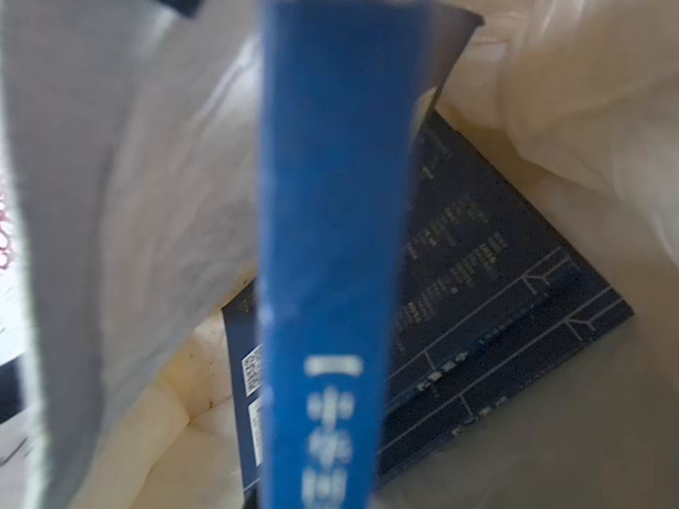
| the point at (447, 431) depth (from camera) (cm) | 19.5 |
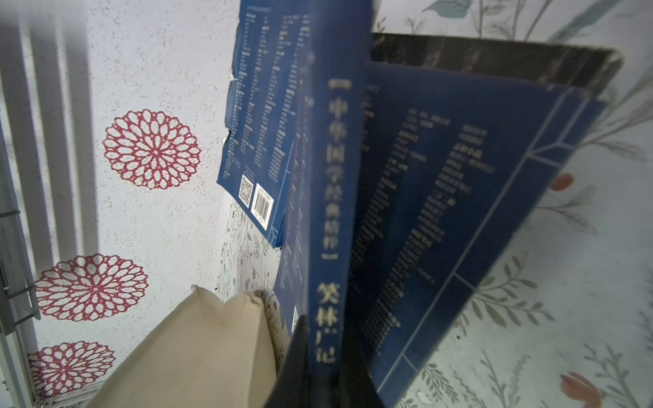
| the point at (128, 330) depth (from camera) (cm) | 67.8 |
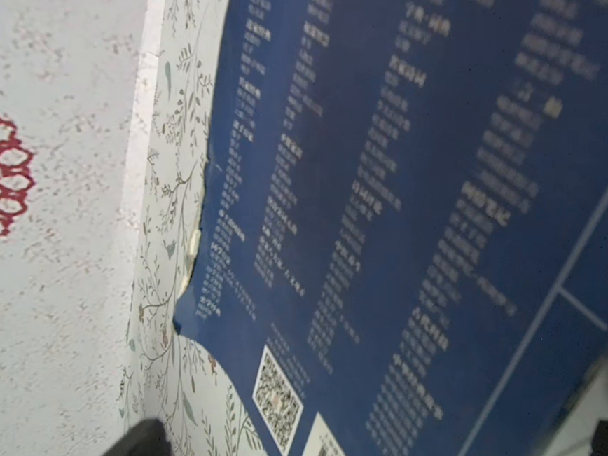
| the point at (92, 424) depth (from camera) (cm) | 66.9 |
